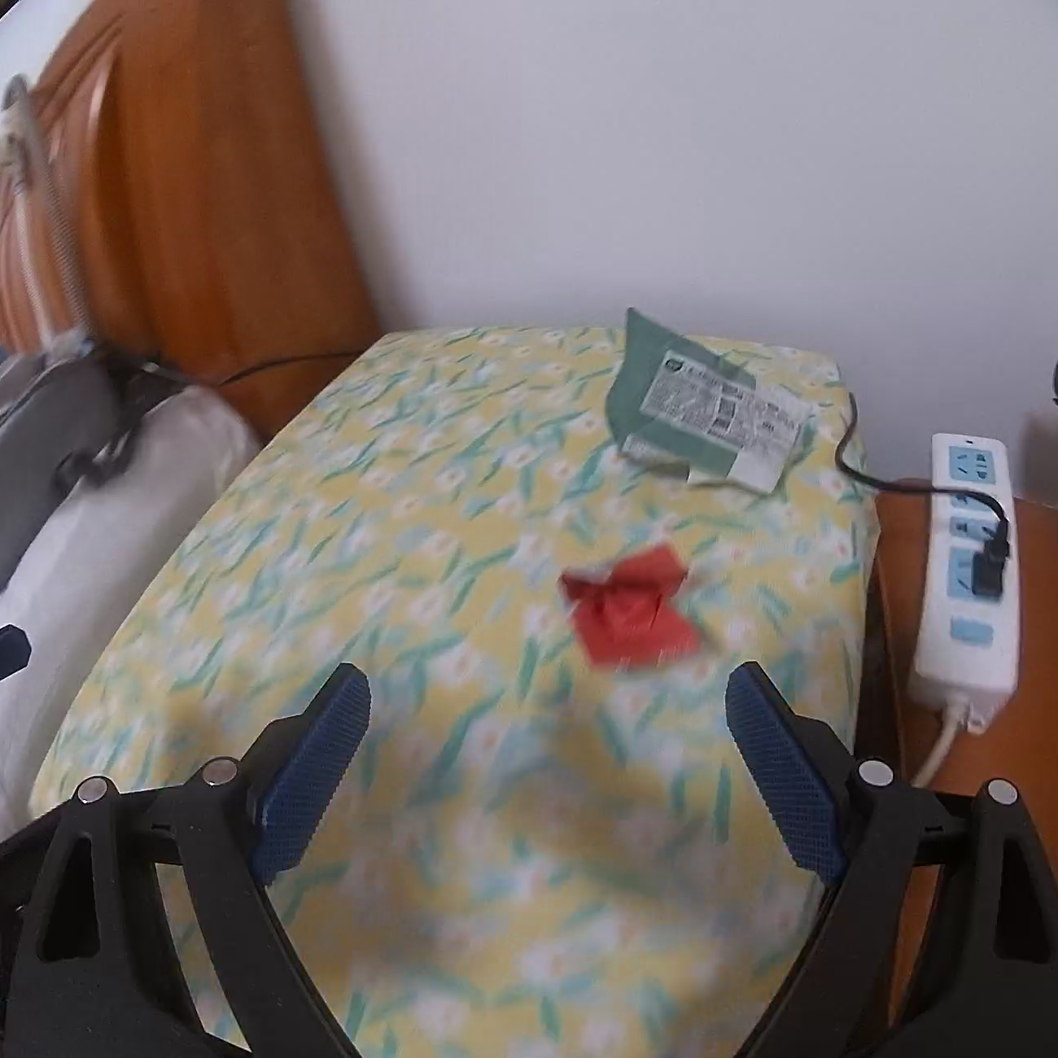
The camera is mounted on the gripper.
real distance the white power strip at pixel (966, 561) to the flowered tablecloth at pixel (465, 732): 26.1 cm
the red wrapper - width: 4.0 cm
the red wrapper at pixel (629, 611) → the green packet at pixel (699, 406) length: 9.3 cm
